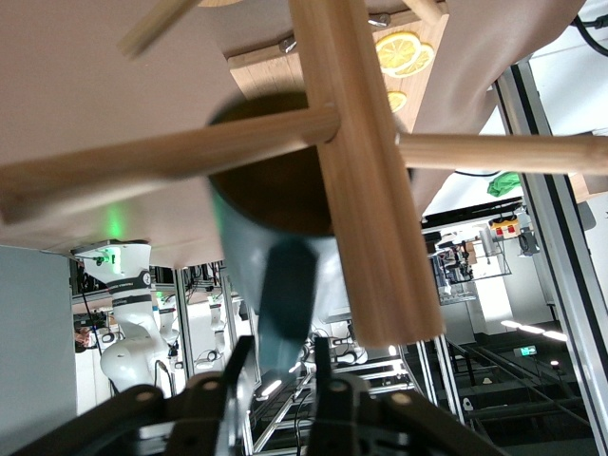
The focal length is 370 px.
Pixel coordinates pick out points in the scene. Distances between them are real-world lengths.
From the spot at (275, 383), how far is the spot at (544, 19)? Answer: Looks like 50.6 centimeters.
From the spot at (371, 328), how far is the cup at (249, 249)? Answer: Looks like 4.7 centimeters.
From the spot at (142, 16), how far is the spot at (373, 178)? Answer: Looks like 33.6 centimeters.
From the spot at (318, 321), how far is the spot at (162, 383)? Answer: Looks like 110.8 centimeters.
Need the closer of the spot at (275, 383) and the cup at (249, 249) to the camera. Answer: That's the cup at (249, 249).
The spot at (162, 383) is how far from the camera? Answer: Roughly 107.5 centimeters.
